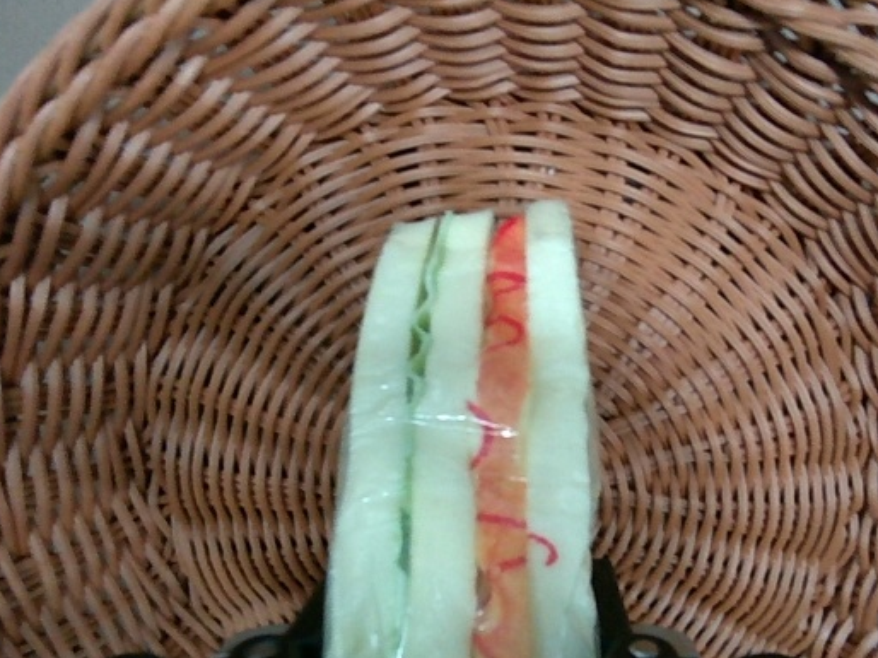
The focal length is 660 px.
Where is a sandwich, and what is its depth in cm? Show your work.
Location: (463, 520)
Endpoints: (339, 488), (598, 488)
Size in pixels = 598 - 339 = 259 px
Physical size: about 4.9 cm
Depth = focal length * physical size / size in pixels = 660 * 4.9 / 259 = 12.5 cm
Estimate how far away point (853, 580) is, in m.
0.205
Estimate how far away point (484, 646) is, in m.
0.110
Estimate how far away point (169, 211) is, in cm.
17.2
